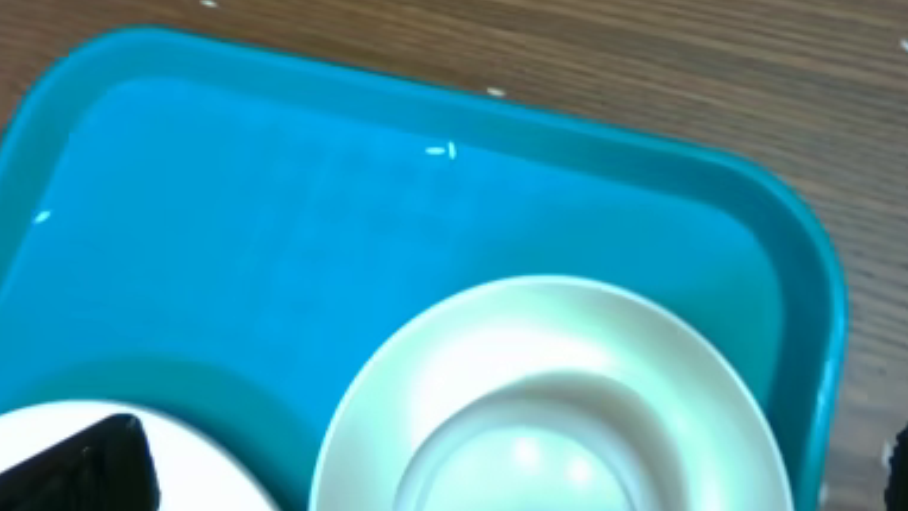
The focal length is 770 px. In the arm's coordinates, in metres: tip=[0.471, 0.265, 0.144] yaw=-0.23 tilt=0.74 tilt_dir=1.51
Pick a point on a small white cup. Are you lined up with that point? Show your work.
Small white cup: pixel (540, 493)
Where the gripper would land if lowered vertically: (567, 444)
Error right in the image ~ -0.006 m
Error up in the image ~ -0.010 m
Image right, in the arm's axes = (cos(yaw), sin(yaw)) = (cos(-0.23), sin(-0.23)) = (0.974, -0.228)
Image up, in the arm's axes = (-sin(yaw), cos(yaw)) = (0.228, 0.974)
Move = error right * image right + error up * image up = -0.006 * (0.974, -0.228) + (-0.010) * (0.228, 0.974) = (-0.008, -0.008) m
Target = tip + move = (0.471, 0.265) + (-0.008, -0.008) = (0.463, 0.257) m
Length of the move = sqrt((-0.008)**2 + (-0.008)**2) = 0.011 m
Lined up (within 0.02 m)? 0.011 < 0.02, so yes
